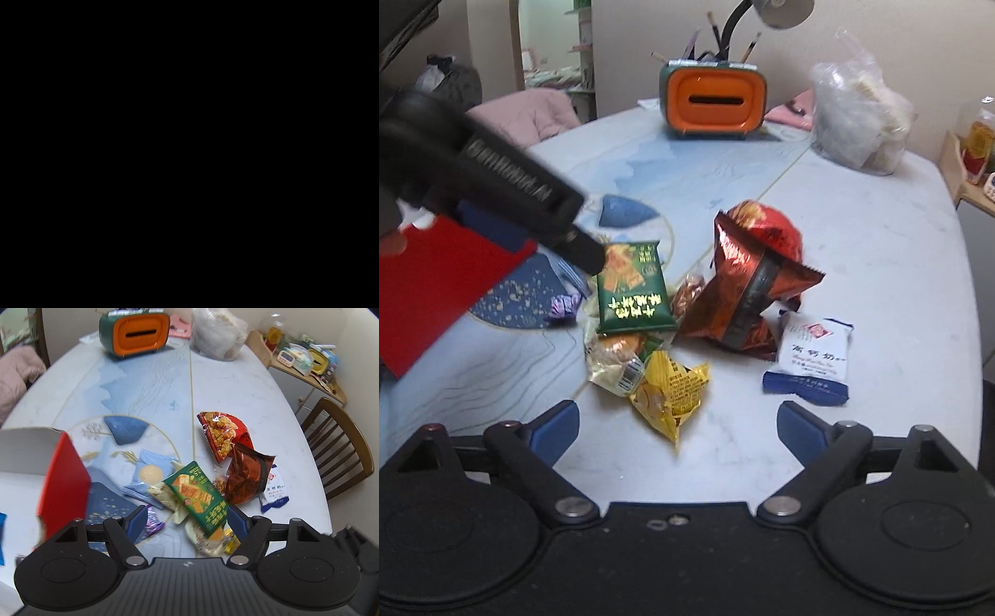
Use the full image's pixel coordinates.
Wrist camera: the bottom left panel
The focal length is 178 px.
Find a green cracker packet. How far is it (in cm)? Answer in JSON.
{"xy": [199, 495], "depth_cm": 20.4}
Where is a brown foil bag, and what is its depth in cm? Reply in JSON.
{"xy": [246, 478], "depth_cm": 22.1}
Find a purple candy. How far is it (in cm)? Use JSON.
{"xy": [152, 520], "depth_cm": 22.2}
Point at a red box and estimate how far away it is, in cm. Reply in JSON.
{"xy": [62, 483], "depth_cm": 15.0}
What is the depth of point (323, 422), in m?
0.697
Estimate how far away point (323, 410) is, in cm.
67.0
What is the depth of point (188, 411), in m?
0.358
